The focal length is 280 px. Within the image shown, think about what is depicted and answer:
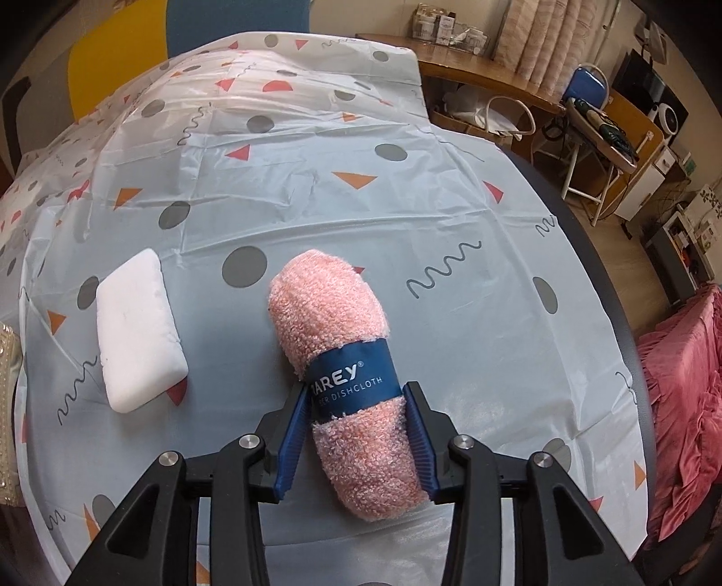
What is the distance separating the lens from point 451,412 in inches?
5.40

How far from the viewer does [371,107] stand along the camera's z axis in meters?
0.289

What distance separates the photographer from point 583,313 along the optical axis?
6.74 inches

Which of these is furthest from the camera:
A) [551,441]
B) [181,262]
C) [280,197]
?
[280,197]

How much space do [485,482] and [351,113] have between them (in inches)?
14.34

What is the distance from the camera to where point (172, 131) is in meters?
0.195

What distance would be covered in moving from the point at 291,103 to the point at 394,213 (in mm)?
214

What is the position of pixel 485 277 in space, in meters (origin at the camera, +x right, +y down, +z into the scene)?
(0.090, -0.026, 0.175)

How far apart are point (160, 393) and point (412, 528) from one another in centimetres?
15.6

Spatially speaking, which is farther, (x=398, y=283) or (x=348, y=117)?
(x=348, y=117)

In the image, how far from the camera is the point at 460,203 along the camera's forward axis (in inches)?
8.00

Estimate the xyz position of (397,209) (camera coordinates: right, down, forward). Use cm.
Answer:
(3.2, -7.8, 19.4)

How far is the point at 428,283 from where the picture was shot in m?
0.170

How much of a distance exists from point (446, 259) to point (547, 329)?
9.0 centimetres

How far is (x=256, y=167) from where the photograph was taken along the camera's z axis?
0.207 metres

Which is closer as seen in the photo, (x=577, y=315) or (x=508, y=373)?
(x=508, y=373)

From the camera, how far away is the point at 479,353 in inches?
5.99

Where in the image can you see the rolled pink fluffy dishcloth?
[342, 360]
